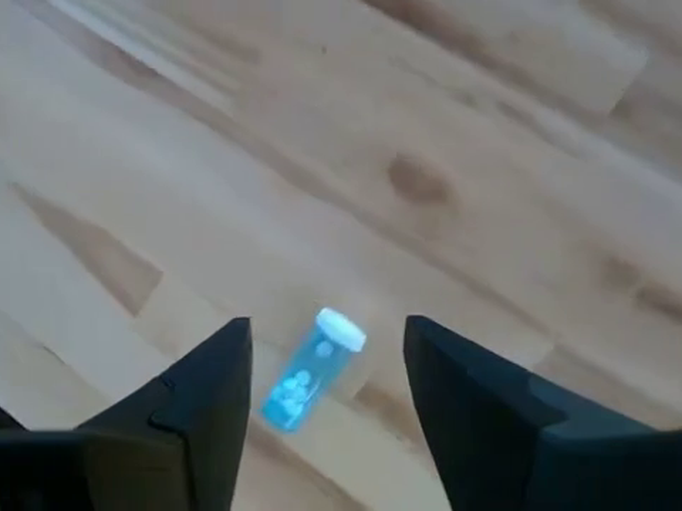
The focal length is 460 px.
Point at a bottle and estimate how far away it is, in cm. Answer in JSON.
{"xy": [309, 372], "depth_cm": 24.6}
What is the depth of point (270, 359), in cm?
25.3
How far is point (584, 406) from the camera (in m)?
0.064
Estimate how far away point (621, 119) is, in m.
0.219
